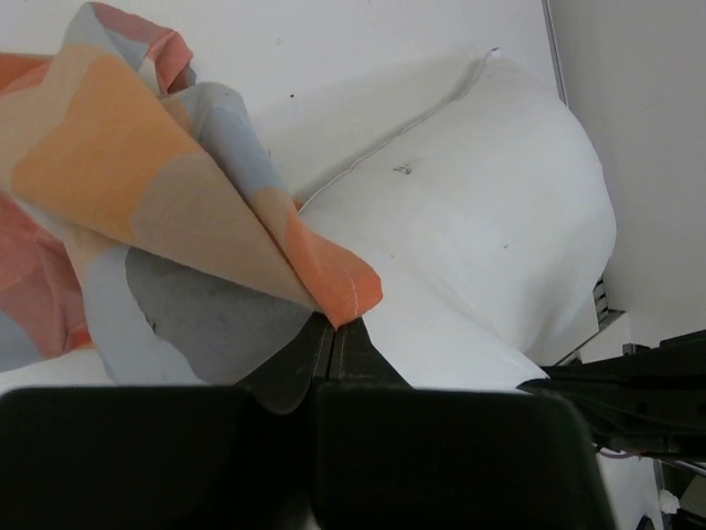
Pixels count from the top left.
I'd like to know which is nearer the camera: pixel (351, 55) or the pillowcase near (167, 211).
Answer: pillowcase near (167, 211)
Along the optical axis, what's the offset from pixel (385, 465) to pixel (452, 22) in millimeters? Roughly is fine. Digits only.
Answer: 590
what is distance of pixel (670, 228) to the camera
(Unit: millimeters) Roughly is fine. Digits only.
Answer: 771
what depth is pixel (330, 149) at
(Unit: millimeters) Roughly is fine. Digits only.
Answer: 508
